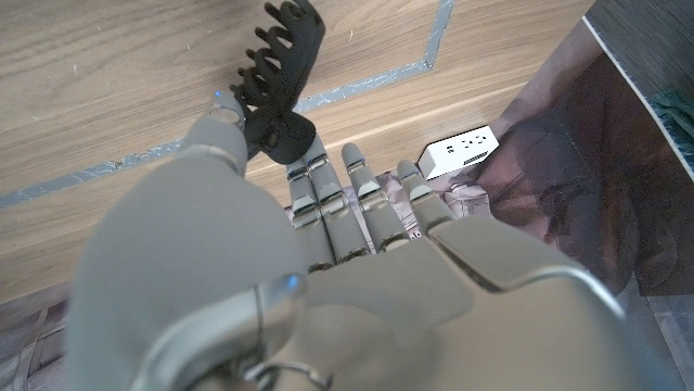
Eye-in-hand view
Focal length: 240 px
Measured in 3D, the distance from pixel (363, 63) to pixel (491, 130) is 41 centimeters.
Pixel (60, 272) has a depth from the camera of 45 centimeters.
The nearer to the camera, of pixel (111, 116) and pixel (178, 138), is pixel (111, 116).
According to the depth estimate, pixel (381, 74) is 29 centimeters from the camera.
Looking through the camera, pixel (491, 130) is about 54 centimeters away.
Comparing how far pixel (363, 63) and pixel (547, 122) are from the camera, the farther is pixel (547, 122).
